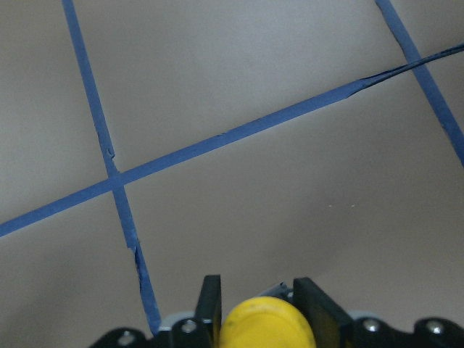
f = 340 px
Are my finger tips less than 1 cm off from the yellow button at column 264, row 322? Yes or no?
no
